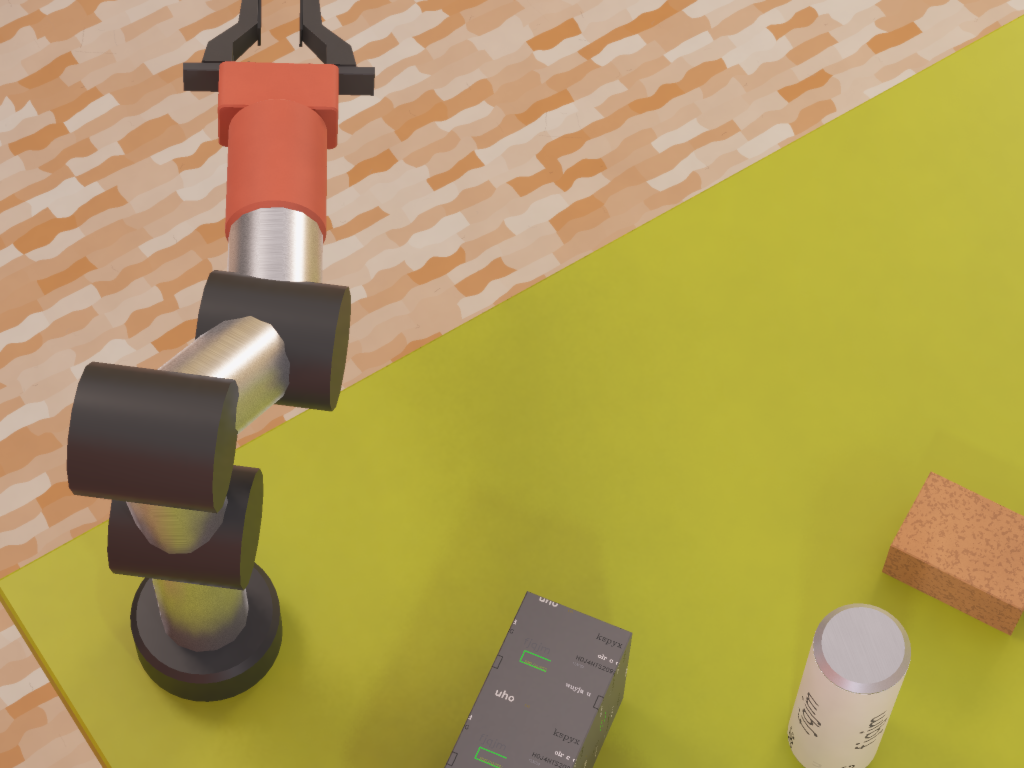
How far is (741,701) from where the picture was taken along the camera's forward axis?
1551 mm

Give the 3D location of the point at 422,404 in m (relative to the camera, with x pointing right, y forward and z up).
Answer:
(-0.056, 1.645, -0.013)

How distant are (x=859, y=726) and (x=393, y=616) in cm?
29.2

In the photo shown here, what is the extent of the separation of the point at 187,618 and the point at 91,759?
83.5cm

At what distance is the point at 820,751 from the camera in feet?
4.91

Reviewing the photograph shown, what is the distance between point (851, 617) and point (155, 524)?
1.243ft

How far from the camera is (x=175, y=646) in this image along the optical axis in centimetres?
152.3

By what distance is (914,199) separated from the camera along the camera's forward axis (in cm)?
172.7

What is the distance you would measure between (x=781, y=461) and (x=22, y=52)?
4.151 ft

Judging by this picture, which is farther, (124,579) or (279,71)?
(124,579)

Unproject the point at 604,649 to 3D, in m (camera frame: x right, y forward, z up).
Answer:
(0.051, 1.461, -0.147)

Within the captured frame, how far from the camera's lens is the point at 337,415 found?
1.64 metres

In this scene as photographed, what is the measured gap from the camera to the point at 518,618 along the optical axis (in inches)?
57.86

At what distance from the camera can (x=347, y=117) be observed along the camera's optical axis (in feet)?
8.57

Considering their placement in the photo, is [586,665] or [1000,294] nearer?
[586,665]

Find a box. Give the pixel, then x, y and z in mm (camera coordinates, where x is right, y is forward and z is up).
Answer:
(962, 553), at (266, 1559, -100)

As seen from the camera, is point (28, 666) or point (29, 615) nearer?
point (29, 615)

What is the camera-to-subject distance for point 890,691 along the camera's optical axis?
4.669ft
